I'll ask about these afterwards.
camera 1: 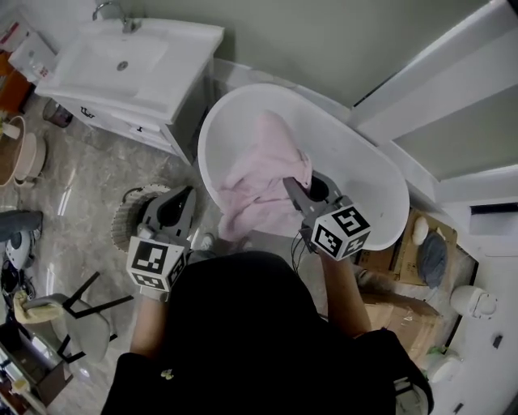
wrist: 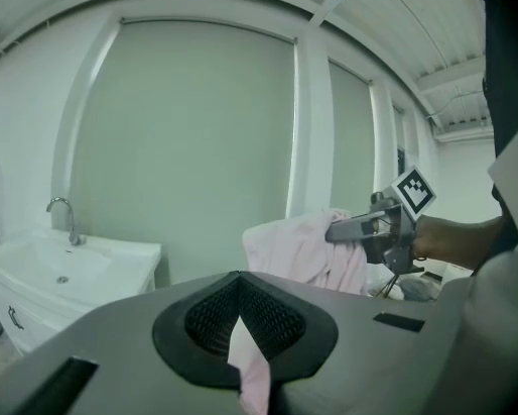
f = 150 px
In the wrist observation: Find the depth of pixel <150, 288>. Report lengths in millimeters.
662mm.

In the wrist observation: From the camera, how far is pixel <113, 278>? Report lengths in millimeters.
427mm.

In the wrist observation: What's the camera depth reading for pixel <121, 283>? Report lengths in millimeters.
414mm.

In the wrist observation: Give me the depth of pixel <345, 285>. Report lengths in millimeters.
221mm.

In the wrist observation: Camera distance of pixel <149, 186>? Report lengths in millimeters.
798mm.

